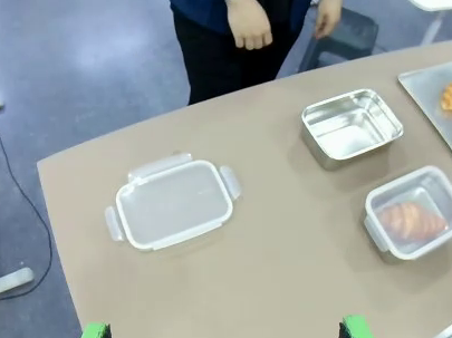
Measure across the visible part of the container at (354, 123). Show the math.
Physical span ≈ 12.3 cm
Edge pixels: (335, 97), (363, 153)
Span in the image = √((363 − 335)² + (153 − 97)²) = 63 px
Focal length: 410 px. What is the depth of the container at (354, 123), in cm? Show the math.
Depth = focal length × physical span ÷ span in the image = 410 × 12.3 ÷ 63 = 80.0 cm
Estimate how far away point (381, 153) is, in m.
0.762
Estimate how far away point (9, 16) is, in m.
2.225
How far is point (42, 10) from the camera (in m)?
2.233
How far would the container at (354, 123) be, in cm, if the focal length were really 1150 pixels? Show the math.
Depth = focal length × physical span ÷ span in the image = 1150 × 12.3 ÷ 63 = 224.5 cm
